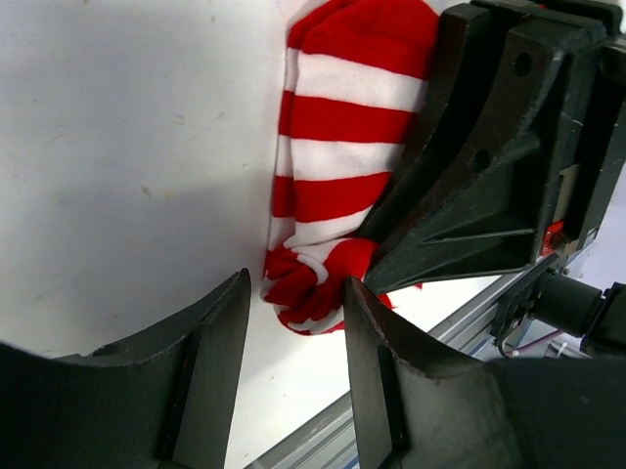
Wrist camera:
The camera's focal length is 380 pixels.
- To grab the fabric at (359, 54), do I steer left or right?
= right
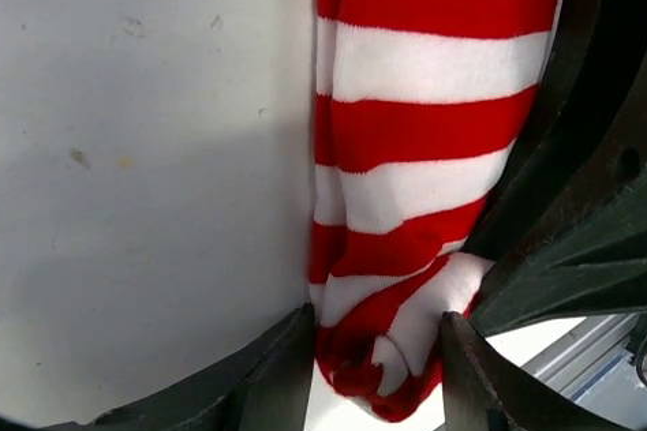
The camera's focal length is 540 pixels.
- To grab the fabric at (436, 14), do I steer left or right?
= right
